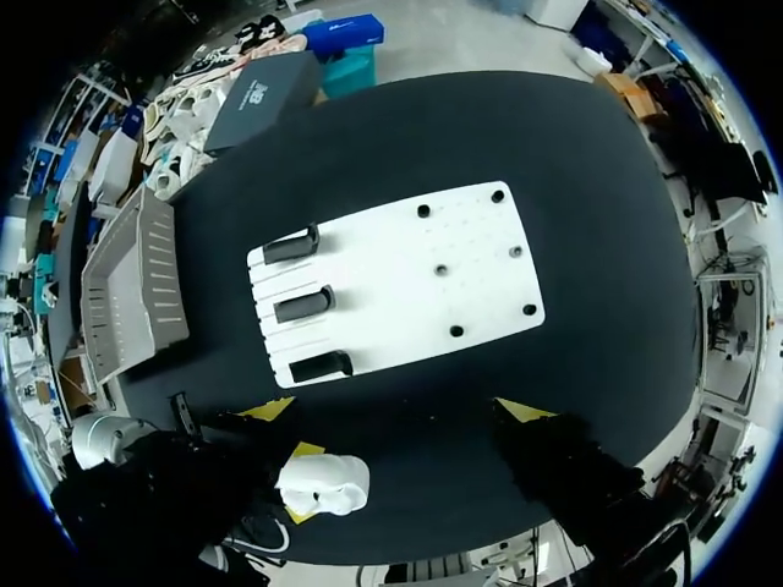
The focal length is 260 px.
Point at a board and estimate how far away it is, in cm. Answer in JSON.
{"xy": [404, 275], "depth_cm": 24.8}
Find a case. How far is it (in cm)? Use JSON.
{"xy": [326, 482], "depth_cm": 10.1}
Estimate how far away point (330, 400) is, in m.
0.266
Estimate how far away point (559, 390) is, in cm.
25.1
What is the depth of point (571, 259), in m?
0.245
